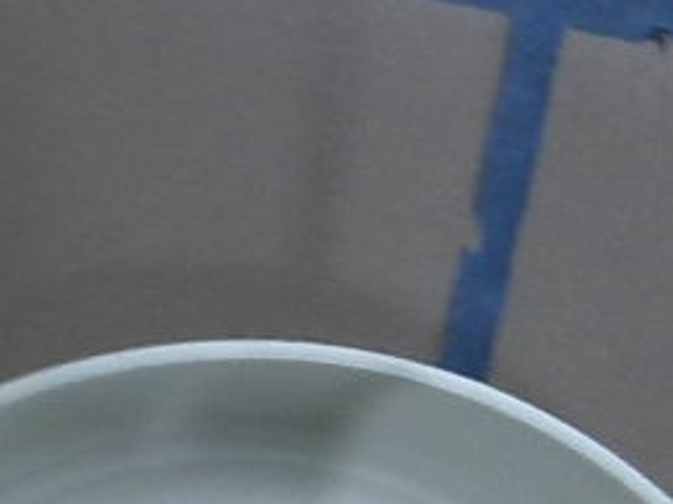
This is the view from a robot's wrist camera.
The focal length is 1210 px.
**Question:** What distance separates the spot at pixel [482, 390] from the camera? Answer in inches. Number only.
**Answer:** 7.6

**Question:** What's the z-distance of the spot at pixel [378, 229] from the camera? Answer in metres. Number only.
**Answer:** 0.216

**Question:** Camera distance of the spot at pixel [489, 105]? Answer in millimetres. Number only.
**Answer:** 223

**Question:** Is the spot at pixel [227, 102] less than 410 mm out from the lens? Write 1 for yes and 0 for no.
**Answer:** 1

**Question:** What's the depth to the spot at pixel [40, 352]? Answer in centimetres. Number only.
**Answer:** 20.4

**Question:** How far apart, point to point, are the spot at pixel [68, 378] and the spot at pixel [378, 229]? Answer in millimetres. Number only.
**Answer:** 65

